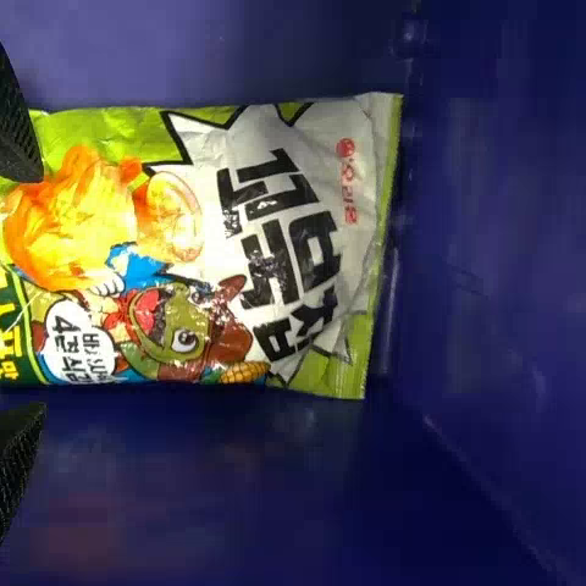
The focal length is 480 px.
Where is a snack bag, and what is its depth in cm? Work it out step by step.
Location: (188, 244)
Edge pixels: (170, 379), (172, 110)
Span in the image = √((172 − 170)² + (379 − 110)²) = 269 px
Actual span ≈ 13.8 cm
Distance from the camera = focal length × actual span / span in the image = 480 × 13.8 / 269 = 24.6 cm
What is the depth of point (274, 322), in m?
0.245
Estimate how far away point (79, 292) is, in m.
0.235
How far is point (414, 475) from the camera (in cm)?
22.0
